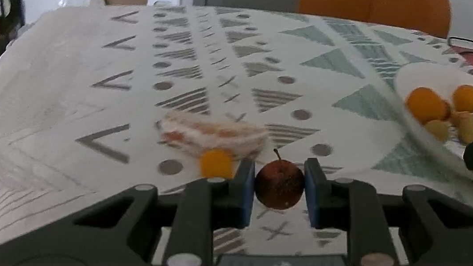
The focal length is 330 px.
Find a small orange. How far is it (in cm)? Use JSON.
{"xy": [467, 98], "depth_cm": 35.3}
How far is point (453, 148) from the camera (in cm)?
30.5
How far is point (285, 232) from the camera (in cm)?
20.2
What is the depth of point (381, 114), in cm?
33.7
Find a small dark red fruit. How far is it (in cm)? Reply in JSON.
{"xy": [280, 180], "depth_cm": 13.1}
